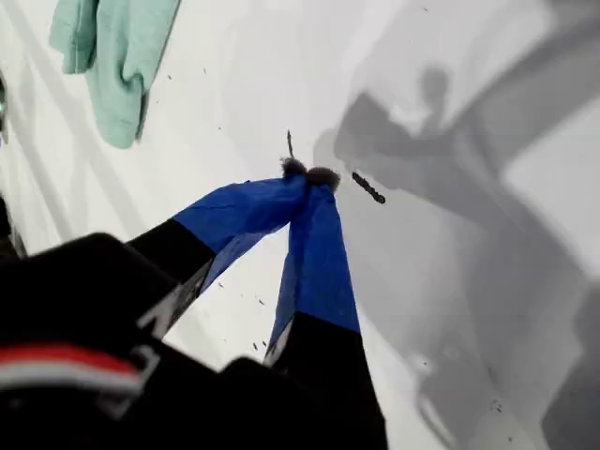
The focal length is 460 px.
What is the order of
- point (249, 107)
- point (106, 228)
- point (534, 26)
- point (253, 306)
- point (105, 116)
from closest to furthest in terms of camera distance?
point (534, 26)
point (249, 107)
point (253, 306)
point (105, 116)
point (106, 228)

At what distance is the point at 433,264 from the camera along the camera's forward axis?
0.18 meters

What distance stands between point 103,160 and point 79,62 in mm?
75

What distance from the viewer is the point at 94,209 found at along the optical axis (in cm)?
40.3

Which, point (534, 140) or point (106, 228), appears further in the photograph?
point (106, 228)

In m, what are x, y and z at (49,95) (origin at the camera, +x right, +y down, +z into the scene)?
(-0.218, -0.115, 0.409)

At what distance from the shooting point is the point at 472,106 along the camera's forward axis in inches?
5.95

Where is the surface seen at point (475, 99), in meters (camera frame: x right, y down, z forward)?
(0.058, -0.041, 0.150)

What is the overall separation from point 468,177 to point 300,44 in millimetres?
91

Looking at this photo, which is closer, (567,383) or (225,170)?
(567,383)

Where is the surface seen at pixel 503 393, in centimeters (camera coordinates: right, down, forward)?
(7.5, 6.1, 16.8)

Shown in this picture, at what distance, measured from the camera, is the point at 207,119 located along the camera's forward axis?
25.5 cm

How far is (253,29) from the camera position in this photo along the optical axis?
213 mm

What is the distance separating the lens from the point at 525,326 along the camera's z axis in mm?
157

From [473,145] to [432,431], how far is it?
0.12 metres

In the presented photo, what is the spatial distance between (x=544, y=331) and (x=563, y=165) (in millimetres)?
55

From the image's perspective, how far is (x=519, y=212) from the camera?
149mm

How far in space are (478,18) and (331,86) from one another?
0.205 feet

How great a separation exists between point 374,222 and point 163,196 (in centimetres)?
17.2

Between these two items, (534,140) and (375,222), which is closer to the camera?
(534,140)

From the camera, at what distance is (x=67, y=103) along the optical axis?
38.7 centimetres

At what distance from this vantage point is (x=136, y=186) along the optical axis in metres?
0.34

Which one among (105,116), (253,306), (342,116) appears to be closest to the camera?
(342,116)
